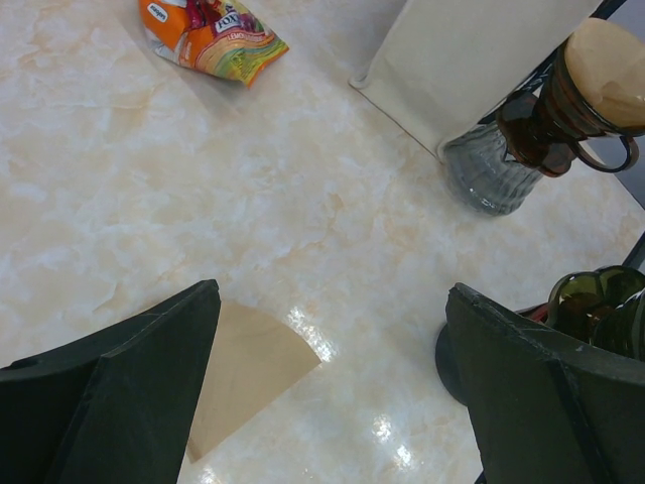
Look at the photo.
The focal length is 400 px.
In the actual world, point (x=365, y=212) is how far from point (x=541, y=221)? [centimetres]
Answer:
24.8
How far back from the lens is point (x=56, y=83)? [centimetres]
Answer:
34.0
Out of point (x=343, y=99) and point (x=279, y=439), which is closer in?
Answer:
point (x=279, y=439)
the depth at point (x=339, y=108)? [centimetres]
Answer:
44.2
Which would the camera see as farther away: point (x=541, y=221) or point (x=365, y=212)?
Answer:
point (x=541, y=221)
